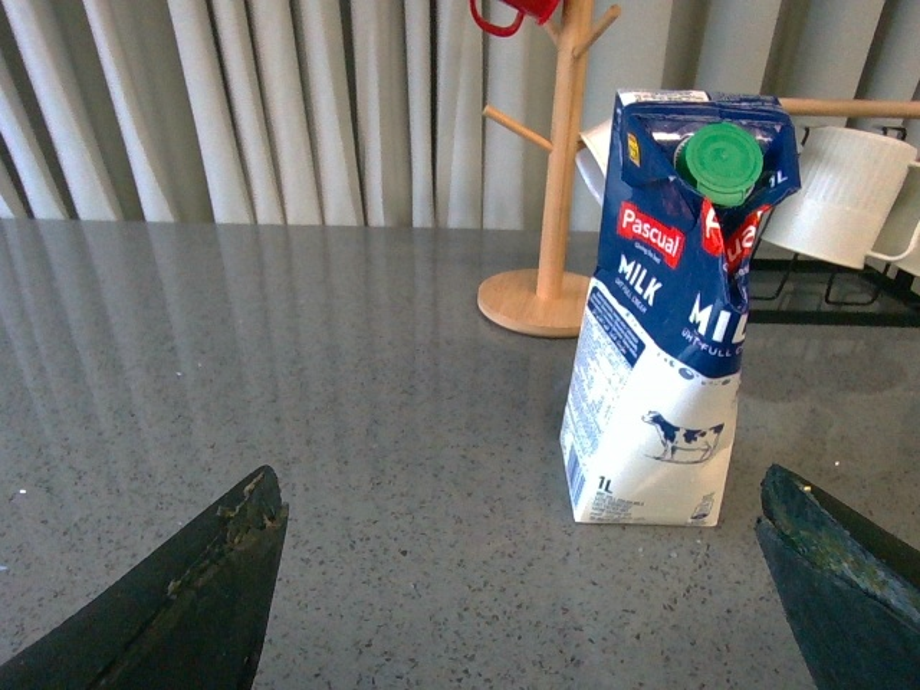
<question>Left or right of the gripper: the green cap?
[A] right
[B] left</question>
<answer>A</answer>
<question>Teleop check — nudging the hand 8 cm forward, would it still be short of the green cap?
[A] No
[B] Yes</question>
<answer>B</answer>
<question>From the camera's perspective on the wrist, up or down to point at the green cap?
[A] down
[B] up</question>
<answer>B</answer>
